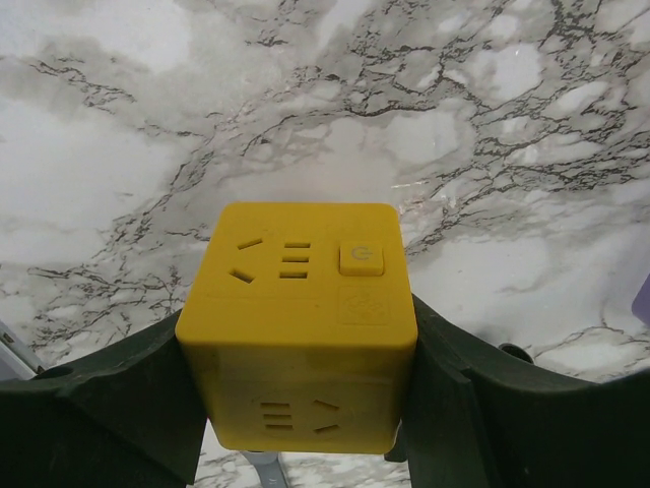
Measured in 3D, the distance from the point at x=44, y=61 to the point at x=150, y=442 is 6.6 in.
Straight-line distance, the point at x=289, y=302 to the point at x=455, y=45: 5.1 in.
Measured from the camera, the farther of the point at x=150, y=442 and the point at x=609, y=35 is the point at x=609, y=35.
